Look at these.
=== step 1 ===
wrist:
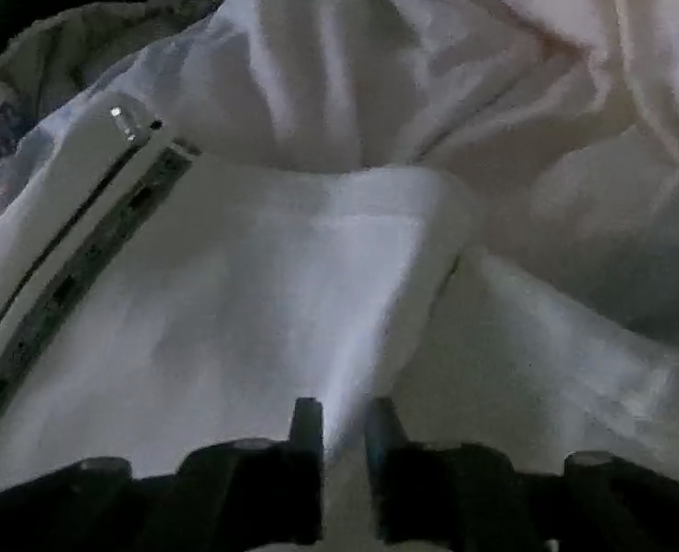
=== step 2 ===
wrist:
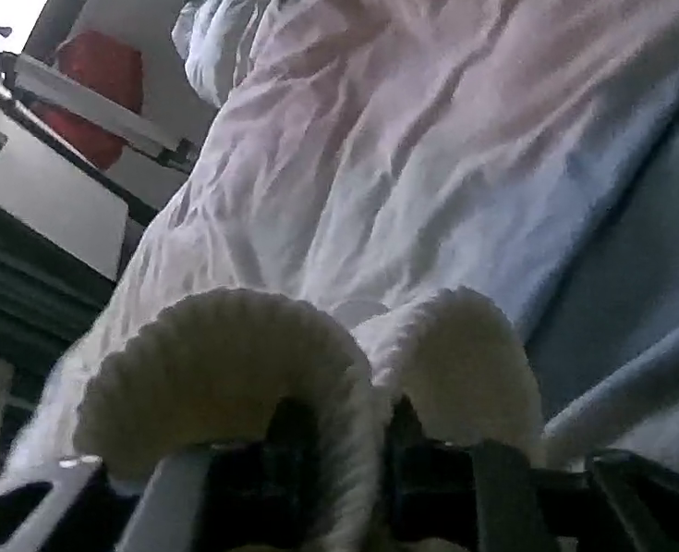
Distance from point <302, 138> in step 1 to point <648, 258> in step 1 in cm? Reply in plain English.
That's roughly 16.1 cm.

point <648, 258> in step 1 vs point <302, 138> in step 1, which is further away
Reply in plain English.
Point <302, 138> in step 1, by depth.

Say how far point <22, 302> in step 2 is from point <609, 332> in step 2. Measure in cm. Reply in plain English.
~183.4 cm

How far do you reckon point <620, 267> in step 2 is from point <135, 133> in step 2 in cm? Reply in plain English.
Looks like 125.6 cm.

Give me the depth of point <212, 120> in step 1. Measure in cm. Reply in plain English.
34.1 cm from the camera.

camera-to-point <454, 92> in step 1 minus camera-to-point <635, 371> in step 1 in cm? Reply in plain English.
13.9 cm more distance.

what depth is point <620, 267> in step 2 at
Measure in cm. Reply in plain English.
Roughly 19.8 cm.

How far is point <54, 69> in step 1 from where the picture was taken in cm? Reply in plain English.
85.7 cm.

